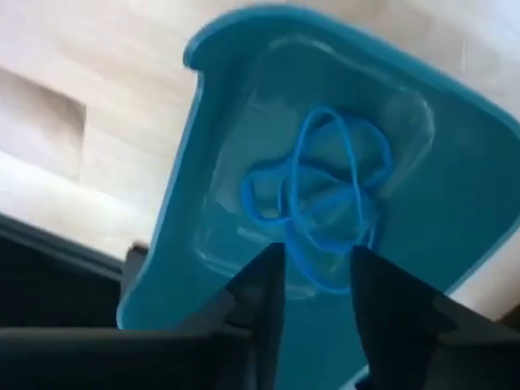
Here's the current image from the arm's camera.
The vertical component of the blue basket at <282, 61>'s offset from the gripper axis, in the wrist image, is 5.7 centimeters up.
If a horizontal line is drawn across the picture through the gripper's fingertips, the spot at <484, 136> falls above it.
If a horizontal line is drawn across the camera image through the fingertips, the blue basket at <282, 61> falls above it.
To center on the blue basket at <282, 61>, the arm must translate left.
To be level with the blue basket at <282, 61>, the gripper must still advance 5.1 centimeters.
